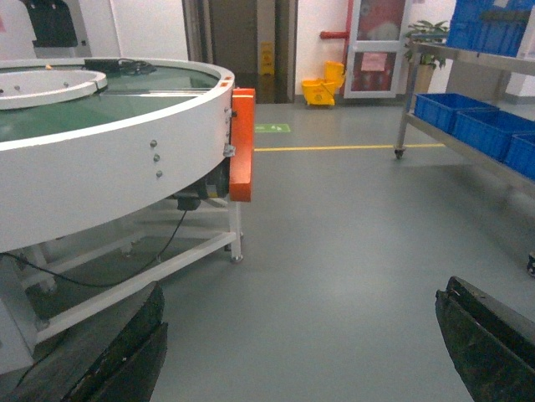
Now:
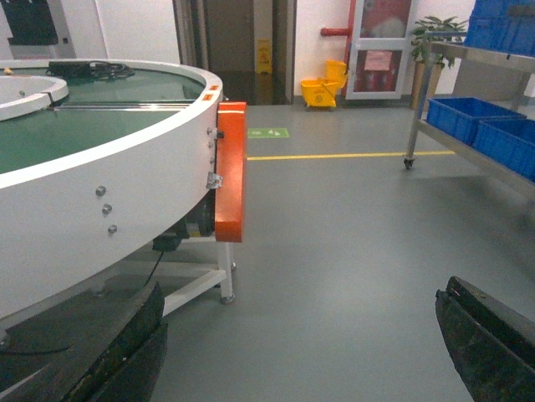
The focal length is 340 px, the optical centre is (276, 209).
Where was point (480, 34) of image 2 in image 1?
[458, 36]
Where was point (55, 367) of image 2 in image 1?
on the gripper
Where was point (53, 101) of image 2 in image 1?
[98, 89]
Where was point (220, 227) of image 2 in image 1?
[233, 188]
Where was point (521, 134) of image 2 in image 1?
[495, 124]
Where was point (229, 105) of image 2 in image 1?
[241, 91]
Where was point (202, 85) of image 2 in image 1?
[216, 78]
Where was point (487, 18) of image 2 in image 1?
[464, 22]
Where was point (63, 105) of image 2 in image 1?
[106, 92]
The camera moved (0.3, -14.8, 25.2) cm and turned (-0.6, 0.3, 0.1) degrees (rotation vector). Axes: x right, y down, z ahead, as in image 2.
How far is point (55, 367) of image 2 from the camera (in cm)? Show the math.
In image 1: it moves with the camera, so can't triangulate
Depth ≈ 6.8 cm
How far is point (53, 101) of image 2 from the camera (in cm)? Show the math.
In image 1: (98, 89)
Lens distortion: small
Corrected for the turn = (98, 89) rotated by (0.6, -0.3, -0.1) degrees = (95, 85)
Parallax in x = 95 − 53 = 42 px
Pixels from centre = 95 − 276 = -181 px
Depth = (focal length × move right − pixels from centre × move ahead) / parallax = (340 × 0.3 − (-181) × 25.2) / 42 = (102 − (-4561.2)) / 42 = 4663.2 / 42 = 111.0 cm
